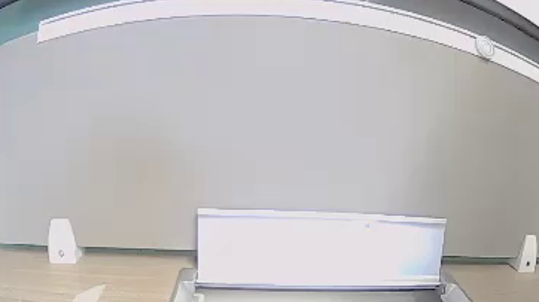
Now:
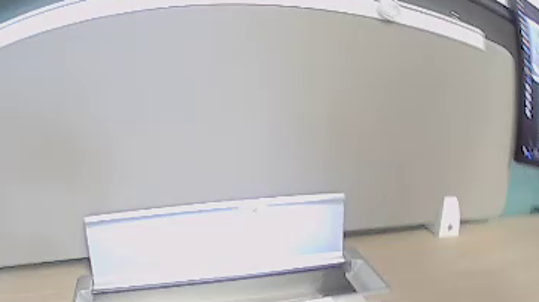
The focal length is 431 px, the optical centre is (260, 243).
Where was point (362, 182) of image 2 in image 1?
[461, 211]
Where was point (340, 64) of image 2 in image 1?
[449, 96]
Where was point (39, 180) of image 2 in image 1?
[151, 165]
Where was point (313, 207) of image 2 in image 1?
[416, 229]
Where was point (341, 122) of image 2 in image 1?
[448, 152]
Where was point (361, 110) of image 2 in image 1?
[464, 142]
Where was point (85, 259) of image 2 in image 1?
[190, 252]
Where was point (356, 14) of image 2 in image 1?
[458, 48]
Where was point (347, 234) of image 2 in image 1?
[444, 259]
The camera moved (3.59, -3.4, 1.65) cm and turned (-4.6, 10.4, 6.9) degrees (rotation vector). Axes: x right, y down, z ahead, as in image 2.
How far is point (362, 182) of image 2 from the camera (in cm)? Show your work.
Same point in image 1: (461, 211)
Lens distortion: too large to triangulate
Depth ≈ 52.1 cm
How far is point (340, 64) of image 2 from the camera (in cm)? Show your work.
Same point in image 1: (449, 96)
Lens distortion: too large to triangulate
Depth ≈ 44.6 cm
